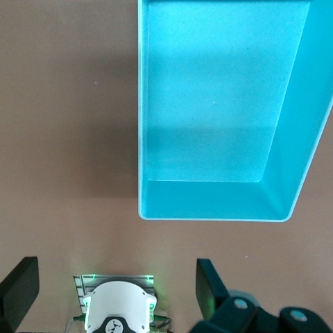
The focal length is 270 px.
Please estimate how far the bin @ column 212, row 112 lies ahead of the gripper tips along its pointing axis. The gripper's remaining advance to be level with the bin @ column 212, row 112 is 29.0cm.
Should you shift left or right to be lined up with the bin @ column 212, row 112? With respect to the fingers, the bin @ column 212, row 112 is located on the right.
vertical gripper-frame offset to the bin @ column 212, row 112? In the eye-in-hand camera, the up/down gap between the gripper's aim and the bin @ column 212, row 112 is 11.8cm up.
